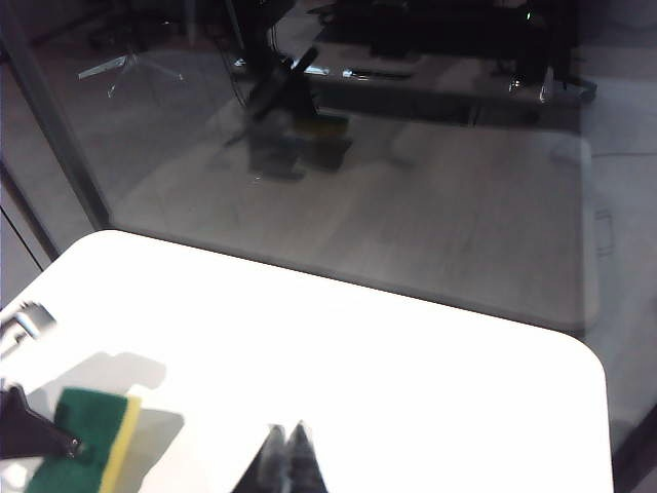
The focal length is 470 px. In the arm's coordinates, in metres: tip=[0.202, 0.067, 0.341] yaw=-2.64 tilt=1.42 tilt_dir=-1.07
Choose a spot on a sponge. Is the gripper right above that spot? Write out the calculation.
Sponge: pixel (93, 443)
Spot straight below the gripper: below the picture
Offset right in the picture ≈ -0.220 m
Offset up in the picture ≈ 0.152 m
Picture right, in the arm's axes = (cos(yaw), sin(yaw)) = (cos(-2.64), sin(-2.64)) = (-0.877, -0.481)
Picture up, in the arm's axes = (-sin(yaw), cos(yaw)) = (0.481, -0.877)
Move = offset right · picture right + offset up · picture up = -0.220 · (-0.877, -0.481) + 0.152 · (0.481, -0.877) = (0.266, -0.027) m
Goal = tip + move = (0.202, 0.067) + (0.266, -0.027) = (0.468, 0.040) m
Distance to move = √(0.266² + (-0.027)²) = 0.267 m
Lined up (within 0.02 m)? 0.267 ≥ 0.02, so no
